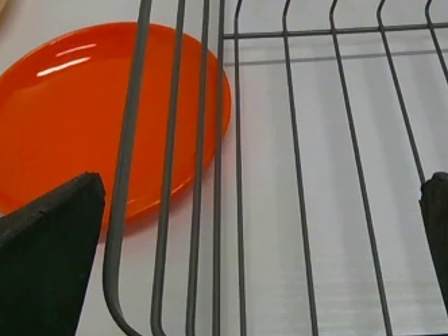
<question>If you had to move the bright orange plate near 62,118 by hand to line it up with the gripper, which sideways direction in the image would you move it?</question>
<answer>right</answer>
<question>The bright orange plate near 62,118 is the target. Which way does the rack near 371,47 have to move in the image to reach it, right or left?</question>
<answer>left</answer>
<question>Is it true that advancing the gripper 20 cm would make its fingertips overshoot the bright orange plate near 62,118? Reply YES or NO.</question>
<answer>YES.</answer>
